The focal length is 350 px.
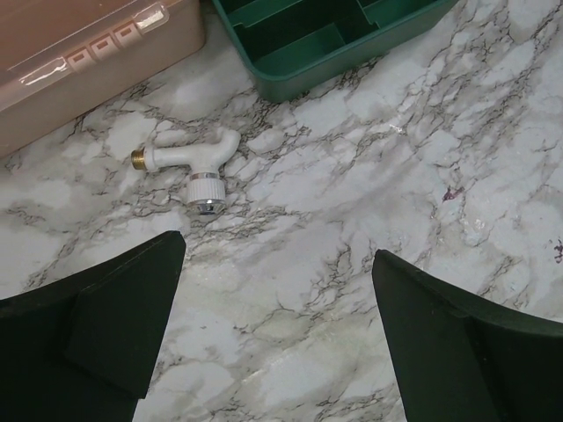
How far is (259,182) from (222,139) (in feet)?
0.191

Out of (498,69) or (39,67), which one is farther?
(498,69)

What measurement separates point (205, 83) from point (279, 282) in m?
0.226

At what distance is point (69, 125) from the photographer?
362mm

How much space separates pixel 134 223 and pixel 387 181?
27.3cm

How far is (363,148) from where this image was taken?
371 mm

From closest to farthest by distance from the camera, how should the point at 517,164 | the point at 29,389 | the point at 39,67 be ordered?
the point at 29,389 → the point at 39,67 → the point at 517,164

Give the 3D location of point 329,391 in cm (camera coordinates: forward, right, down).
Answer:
(36.2, 4.8, 18.7)

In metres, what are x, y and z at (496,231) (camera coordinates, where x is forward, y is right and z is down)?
(0.372, 0.232, 0.018)

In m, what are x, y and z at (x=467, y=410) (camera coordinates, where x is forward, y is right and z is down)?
(0.081, 0.044, 0.046)

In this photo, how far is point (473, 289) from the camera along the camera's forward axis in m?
0.369

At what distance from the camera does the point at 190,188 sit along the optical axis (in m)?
0.332

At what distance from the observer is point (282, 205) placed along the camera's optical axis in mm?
366

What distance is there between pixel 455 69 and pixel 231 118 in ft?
0.824

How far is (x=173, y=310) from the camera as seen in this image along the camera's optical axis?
14.14 inches

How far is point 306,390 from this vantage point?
1.186 feet

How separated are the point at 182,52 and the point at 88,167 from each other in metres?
0.155

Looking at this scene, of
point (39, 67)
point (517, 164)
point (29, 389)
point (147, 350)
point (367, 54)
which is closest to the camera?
point (29, 389)

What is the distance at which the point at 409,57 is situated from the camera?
37.5 centimetres

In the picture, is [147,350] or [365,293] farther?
[365,293]

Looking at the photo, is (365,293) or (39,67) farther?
(365,293)

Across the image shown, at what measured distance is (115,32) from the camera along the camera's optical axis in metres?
0.251

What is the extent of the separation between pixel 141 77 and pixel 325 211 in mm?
235
